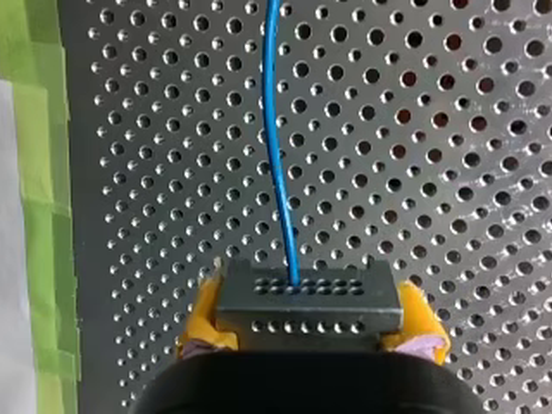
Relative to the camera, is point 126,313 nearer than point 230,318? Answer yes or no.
no
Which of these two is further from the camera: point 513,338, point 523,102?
point 513,338
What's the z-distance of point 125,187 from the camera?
35.5 cm
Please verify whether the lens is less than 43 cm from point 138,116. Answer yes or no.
yes
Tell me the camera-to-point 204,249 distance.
35.7 cm
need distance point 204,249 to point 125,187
6.7 cm
